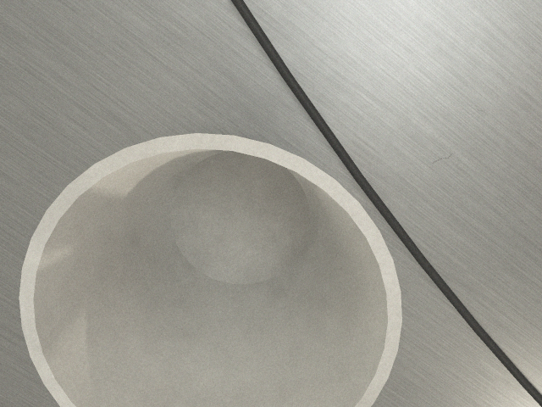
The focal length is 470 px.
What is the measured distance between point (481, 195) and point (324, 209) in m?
0.071

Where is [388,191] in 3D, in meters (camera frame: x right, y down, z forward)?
(0.043, -0.004, 0.171)

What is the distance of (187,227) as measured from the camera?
17.3 centimetres

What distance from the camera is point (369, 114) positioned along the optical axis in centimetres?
16.4

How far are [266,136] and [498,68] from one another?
0.082 metres

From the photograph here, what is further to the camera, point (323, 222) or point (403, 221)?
point (403, 221)

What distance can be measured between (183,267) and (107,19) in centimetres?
8.8

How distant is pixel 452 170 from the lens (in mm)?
169

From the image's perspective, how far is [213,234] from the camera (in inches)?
6.82

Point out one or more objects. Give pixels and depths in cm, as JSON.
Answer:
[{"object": "cup", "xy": [209, 282], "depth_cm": 17.5}]

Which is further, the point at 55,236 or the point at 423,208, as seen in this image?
the point at 423,208

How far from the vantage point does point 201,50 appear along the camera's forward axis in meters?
0.160

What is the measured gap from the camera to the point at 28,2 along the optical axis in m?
0.157

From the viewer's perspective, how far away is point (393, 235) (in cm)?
17.6

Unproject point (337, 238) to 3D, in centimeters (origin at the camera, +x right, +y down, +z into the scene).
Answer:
(1.9, 1.0, 13.4)

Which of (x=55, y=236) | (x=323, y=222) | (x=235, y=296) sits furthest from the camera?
(x=235, y=296)

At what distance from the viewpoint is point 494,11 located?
15.4 cm

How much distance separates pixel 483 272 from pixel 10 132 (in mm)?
181
